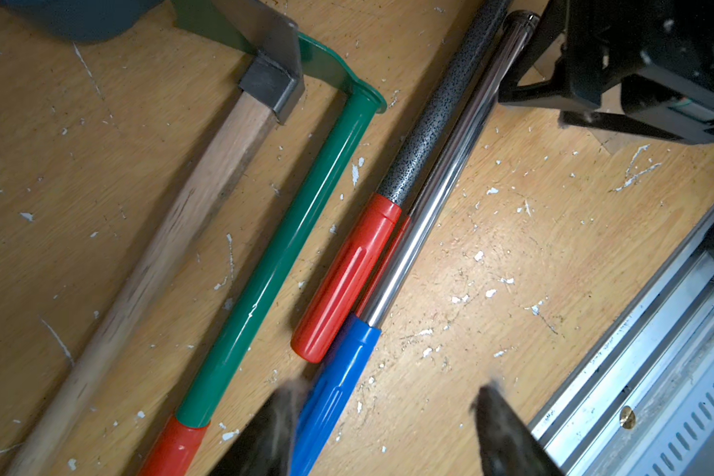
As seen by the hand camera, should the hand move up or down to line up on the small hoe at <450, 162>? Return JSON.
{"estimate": "up"}
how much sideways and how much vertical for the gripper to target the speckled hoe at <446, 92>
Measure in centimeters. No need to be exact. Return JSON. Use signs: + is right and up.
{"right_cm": 5, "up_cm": 6}
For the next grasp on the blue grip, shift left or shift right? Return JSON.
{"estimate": "left"}
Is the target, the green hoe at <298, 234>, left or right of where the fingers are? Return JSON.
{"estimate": "left"}
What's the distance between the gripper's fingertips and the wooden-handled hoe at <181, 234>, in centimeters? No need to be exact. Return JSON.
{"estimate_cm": 16}
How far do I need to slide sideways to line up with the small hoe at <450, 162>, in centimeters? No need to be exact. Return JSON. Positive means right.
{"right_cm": 6}
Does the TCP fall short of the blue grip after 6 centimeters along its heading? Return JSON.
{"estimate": true}
